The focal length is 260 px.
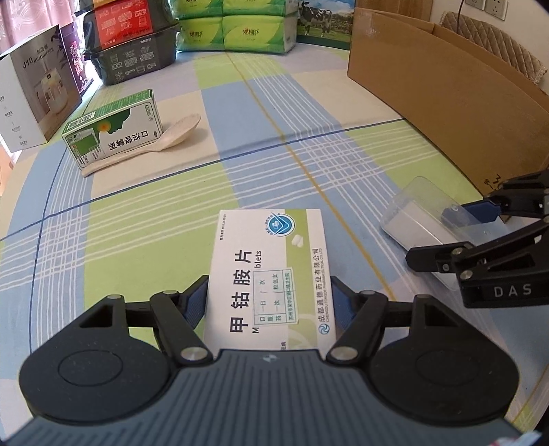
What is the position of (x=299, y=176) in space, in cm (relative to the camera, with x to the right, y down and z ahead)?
(2.7, -3.8, 23.1)

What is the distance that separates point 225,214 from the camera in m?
0.167

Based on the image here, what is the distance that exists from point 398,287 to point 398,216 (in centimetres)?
5.2

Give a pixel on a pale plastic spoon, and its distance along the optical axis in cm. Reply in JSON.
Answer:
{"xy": [165, 142], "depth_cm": 25.5}

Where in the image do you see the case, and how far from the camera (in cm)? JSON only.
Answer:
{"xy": [415, 213], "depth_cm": 16.7}

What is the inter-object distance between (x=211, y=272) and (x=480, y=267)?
14.6 cm

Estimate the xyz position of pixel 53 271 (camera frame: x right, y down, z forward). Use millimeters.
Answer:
(-198, 49, 168)

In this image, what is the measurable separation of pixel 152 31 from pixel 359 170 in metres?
0.436

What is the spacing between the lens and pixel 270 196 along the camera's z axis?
0.217 meters

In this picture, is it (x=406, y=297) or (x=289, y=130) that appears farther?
(x=289, y=130)

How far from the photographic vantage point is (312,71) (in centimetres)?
38.4

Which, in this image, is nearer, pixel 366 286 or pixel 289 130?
pixel 366 286

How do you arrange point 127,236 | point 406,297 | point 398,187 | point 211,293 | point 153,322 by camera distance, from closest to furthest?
1. point 153,322
2. point 211,293
3. point 406,297
4. point 127,236
5. point 398,187

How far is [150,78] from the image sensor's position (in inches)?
15.53

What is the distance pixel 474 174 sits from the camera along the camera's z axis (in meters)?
0.217

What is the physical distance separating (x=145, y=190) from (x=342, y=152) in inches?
7.92

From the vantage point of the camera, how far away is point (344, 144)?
262mm

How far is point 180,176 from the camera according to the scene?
233mm

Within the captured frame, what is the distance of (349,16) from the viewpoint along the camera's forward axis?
40.7 centimetres
